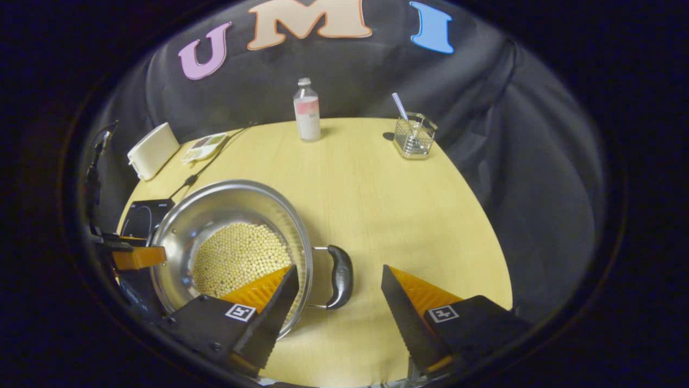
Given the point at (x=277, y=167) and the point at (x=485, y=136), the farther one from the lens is the point at (x=485, y=136).
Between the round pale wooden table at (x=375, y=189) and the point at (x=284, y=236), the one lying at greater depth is the round pale wooden table at (x=375, y=189).
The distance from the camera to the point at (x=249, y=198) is 238 mm.
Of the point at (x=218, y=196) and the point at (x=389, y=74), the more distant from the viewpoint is the point at (x=389, y=74).
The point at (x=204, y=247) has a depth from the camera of 216 mm.
